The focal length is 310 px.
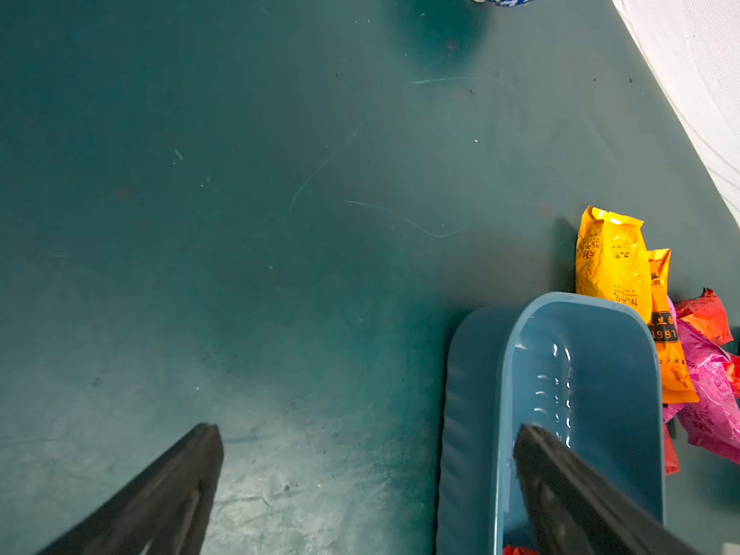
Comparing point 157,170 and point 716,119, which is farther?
point 716,119

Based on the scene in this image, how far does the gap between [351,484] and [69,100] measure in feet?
0.80

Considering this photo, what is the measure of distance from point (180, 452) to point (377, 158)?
0.19 meters

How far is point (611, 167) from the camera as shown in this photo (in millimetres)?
340

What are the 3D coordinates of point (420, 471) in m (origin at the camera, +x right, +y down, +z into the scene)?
(0.034, 0.123, 0.214)

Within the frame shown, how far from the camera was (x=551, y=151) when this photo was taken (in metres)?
0.30

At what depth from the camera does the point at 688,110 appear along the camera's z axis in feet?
1.36

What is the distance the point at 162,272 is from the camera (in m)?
0.16

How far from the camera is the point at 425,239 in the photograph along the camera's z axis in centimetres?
23.0

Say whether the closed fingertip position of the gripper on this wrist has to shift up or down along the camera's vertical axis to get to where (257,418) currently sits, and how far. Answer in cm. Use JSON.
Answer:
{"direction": "down", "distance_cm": 2.5}

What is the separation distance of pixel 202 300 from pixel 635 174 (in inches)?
18.18

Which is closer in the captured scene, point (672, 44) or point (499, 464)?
point (499, 464)

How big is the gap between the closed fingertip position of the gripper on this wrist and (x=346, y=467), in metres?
0.12

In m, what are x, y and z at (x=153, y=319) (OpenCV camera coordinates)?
(-0.110, 0.020, 0.158)

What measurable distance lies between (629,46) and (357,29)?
1.248ft

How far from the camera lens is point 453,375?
20.9cm

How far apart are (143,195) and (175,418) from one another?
0.354ft

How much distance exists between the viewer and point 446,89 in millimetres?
248

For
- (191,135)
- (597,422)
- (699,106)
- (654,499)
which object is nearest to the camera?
(191,135)

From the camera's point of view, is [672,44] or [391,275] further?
[672,44]

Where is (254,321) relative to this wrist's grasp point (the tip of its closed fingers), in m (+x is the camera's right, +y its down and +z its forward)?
(-0.066, -0.025, 0.081)

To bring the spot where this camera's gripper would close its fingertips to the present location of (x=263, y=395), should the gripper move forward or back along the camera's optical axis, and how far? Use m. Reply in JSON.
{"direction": "forward", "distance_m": 0.080}

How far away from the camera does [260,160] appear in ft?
0.61

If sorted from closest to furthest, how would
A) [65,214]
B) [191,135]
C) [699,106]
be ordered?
[65,214]
[191,135]
[699,106]

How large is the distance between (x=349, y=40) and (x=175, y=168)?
14.4 cm

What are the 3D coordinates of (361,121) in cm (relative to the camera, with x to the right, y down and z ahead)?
(-0.6, -10.2, 21.5)

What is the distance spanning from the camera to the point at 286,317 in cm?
18.5
